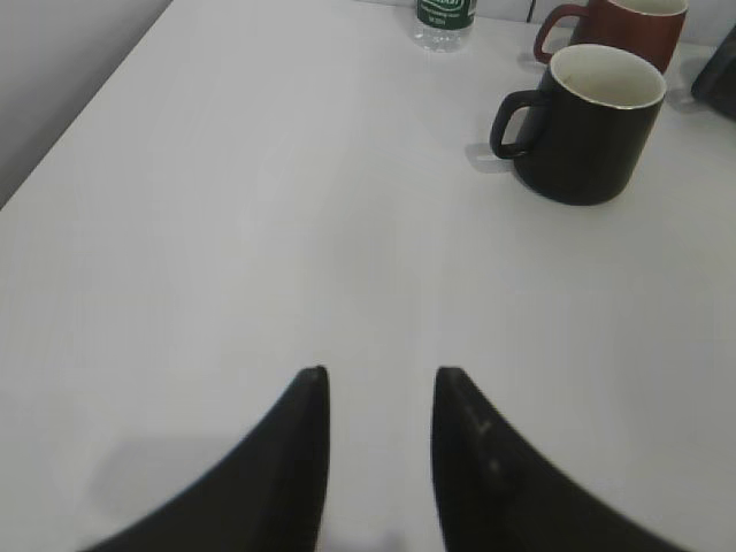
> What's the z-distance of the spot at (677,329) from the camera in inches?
approx. 14.1 inches
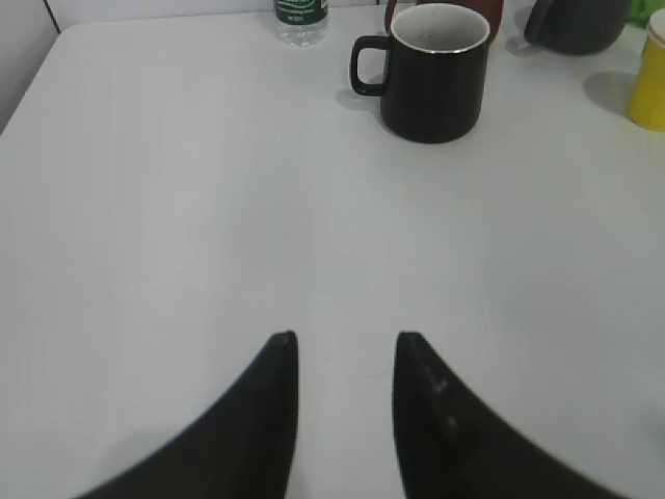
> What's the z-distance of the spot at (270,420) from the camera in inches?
approx. 3.3 inches
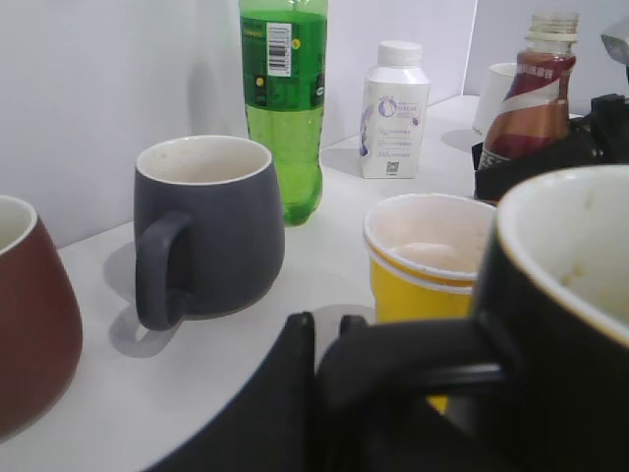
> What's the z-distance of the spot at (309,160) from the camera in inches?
approx. 14.6 inches
